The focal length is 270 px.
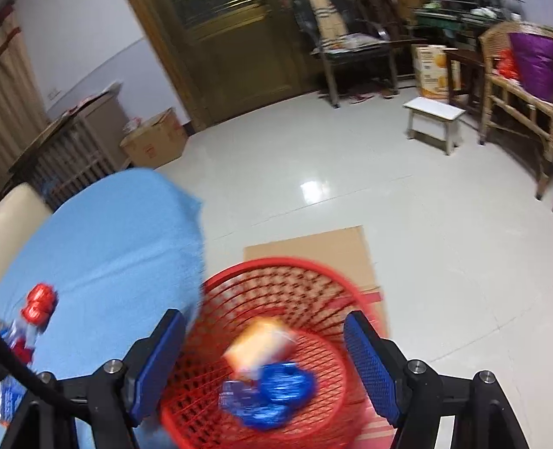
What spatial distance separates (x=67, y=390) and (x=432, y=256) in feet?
3.306

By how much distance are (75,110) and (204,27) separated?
130.0cm

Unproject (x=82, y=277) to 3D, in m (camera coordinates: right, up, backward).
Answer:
(-0.312, -0.081, -0.340)

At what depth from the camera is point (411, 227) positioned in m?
0.955

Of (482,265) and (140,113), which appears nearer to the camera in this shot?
(482,265)

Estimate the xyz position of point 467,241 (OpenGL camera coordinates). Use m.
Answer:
(0.724, -0.050, -0.818)

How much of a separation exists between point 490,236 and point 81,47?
327.4 cm

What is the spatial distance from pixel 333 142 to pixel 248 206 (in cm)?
68.0

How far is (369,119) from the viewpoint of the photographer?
164.4 centimetres

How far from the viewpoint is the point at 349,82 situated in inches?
87.28

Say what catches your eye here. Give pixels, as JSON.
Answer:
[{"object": "orange-and-white packet", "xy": [262, 345]}, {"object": "blue wrapper", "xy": [274, 394]}, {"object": "red mesh basket", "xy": [279, 368]}]

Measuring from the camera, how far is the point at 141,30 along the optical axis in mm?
1663

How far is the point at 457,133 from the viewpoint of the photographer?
1152 millimetres

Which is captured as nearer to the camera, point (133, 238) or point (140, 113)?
point (133, 238)

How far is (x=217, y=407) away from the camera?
0.843ft

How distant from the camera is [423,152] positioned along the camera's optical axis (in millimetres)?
1245

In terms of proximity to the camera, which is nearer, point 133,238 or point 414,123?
point 133,238

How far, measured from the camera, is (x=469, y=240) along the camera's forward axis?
817mm
